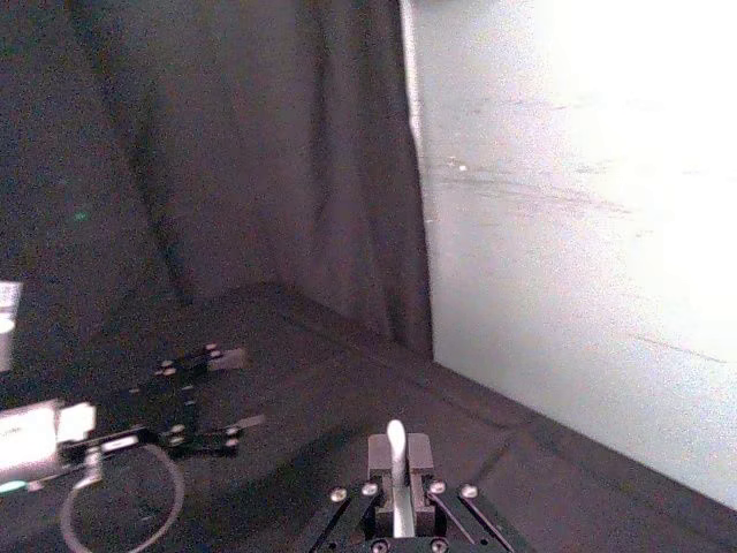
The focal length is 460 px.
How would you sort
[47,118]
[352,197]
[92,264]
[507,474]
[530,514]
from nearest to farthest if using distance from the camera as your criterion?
[530,514]
[507,474]
[47,118]
[92,264]
[352,197]

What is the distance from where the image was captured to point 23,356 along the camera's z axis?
2.298 feet

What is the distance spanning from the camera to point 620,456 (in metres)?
0.420

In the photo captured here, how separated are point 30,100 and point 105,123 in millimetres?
90

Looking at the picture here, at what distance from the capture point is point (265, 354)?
656 millimetres

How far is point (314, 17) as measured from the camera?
2.461 feet

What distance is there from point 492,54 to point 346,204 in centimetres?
36.2

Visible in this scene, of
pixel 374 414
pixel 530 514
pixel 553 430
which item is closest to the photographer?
pixel 530 514

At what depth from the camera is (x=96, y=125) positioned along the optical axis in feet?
2.157

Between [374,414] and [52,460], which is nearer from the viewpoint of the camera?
[52,460]

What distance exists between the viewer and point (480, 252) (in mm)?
851

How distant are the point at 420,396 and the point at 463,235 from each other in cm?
42.1

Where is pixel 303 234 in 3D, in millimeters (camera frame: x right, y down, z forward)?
(-126, -83, 890)

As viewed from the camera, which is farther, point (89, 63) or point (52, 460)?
point (89, 63)

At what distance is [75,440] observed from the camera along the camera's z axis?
343 mm

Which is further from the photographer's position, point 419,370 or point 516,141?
point 516,141

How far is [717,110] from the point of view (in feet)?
1.703

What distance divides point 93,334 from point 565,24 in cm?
85.7

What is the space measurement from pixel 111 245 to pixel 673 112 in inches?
32.34

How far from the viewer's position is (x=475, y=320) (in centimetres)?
92.0

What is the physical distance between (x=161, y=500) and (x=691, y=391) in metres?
0.704

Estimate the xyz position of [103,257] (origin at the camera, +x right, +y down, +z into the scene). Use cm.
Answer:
(-42.6, -3.1, 72.4)

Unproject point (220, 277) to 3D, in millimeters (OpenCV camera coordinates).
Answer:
(-279, 0, 859)
